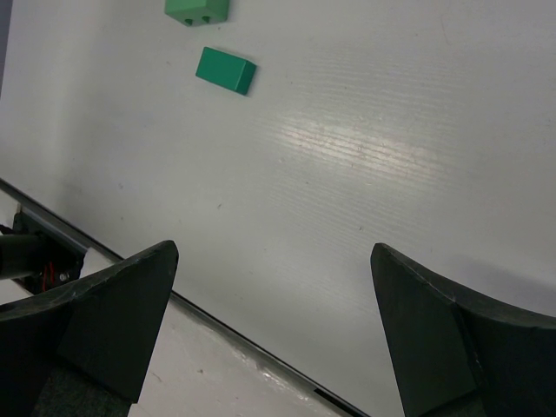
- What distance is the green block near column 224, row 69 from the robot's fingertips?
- Around 23.0 cm
